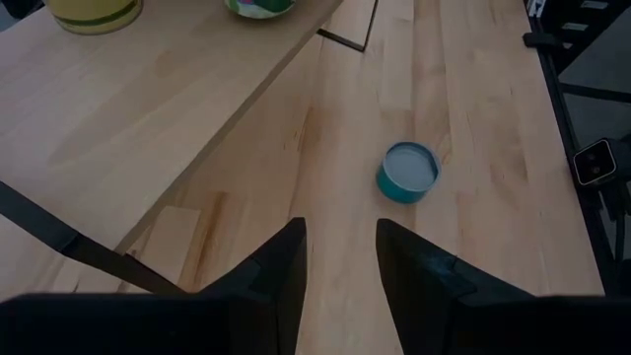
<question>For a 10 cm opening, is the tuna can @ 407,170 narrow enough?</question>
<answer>yes</answer>
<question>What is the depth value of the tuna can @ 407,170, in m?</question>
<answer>0.347 m</answer>
